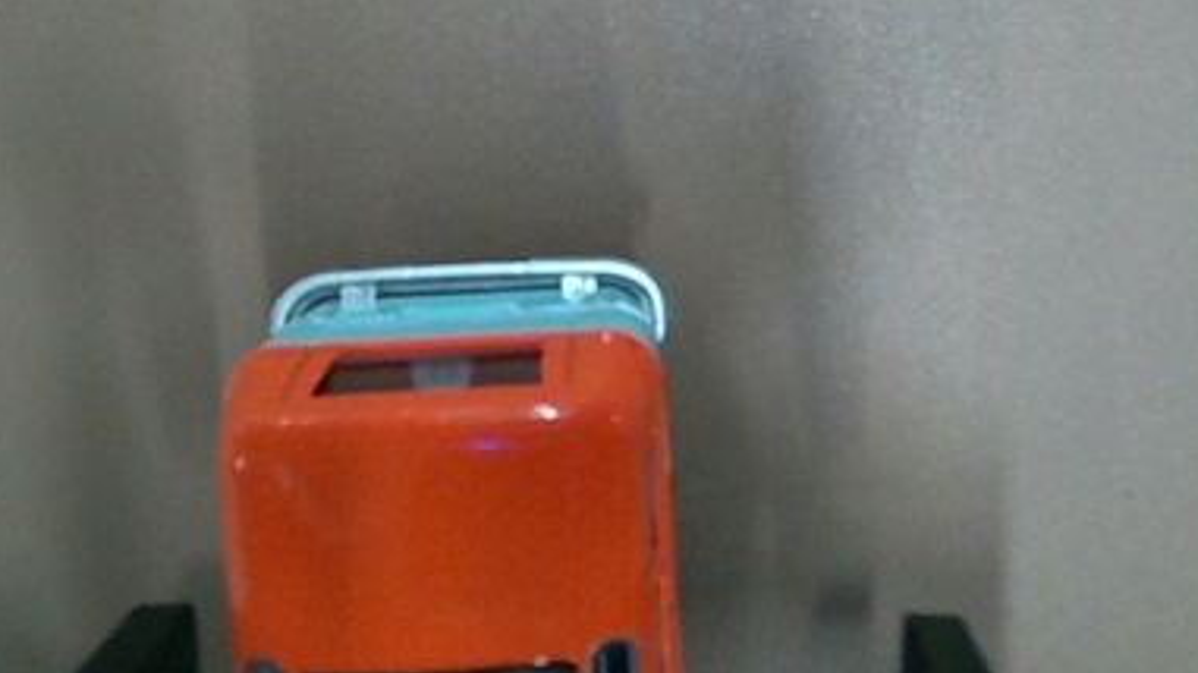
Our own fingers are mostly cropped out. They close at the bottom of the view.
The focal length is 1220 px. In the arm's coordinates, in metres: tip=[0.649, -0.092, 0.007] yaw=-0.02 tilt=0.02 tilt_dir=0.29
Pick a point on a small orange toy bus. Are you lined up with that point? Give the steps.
Small orange toy bus: pixel (451, 542)
Spot straight below the gripper: (562, 645)
Error right in the picture ≈ -0.009 m
Error up in the picture ≈ 0.033 m
Picture right, in the arm's axes = (cos(yaw), sin(yaw)) = (cos(-0.02), sin(-0.02)) = (1.000, -0.020)
Picture up, in the arm's axes = (-sin(yaw), cos(yaw)) = (0.020, 1.000)
Move = error right × picture right + error up × picture up = -0.009 × (1.000, -0.020) + 0.033 × (0.020, 1.000) = (-0.008, 0.033) m
New position = tip + move = (0.649, -0.092) + (-0.008, 0.033) = (0.641, -0.059) m
Distance to move = √((-0.008)² + 0.033²) = 0.034 m
Lined up (within 0.02 m)? 0.034 ≥ 0.02, so no
